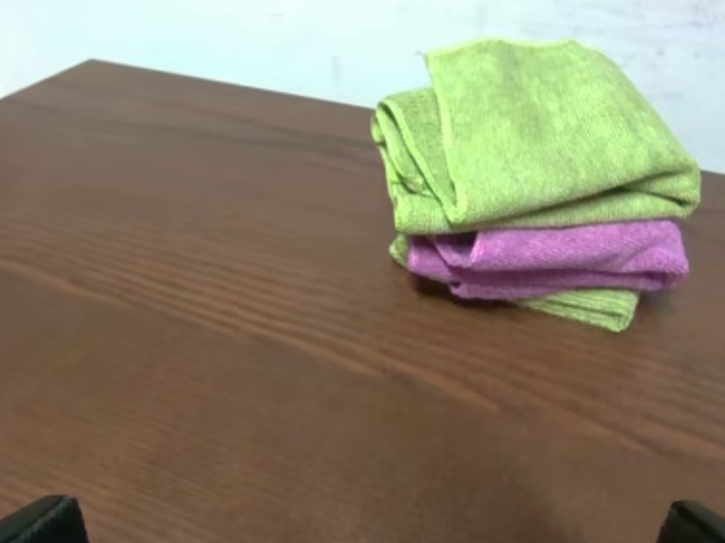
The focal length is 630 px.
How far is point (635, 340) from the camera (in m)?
0.366
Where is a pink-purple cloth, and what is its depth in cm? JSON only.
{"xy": [499, 263], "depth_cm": 32.3}
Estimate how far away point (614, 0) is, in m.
0.529
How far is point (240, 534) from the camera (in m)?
0.258
